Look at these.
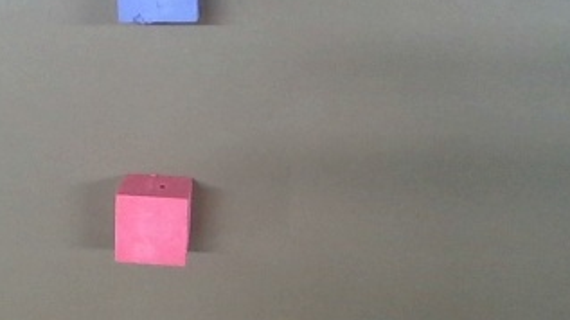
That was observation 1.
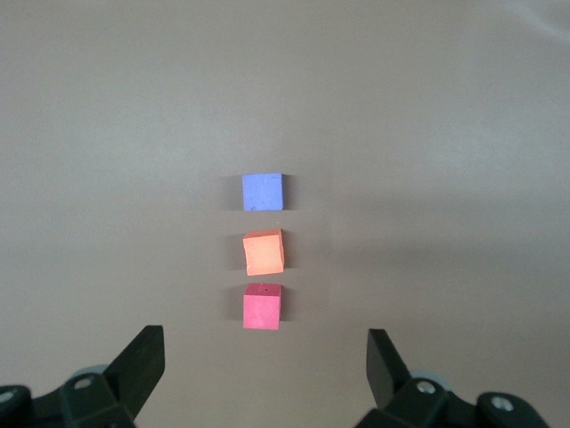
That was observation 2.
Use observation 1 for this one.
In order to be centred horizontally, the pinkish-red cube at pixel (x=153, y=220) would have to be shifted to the right.
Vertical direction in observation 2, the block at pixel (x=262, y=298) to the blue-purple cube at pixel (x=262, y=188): up.
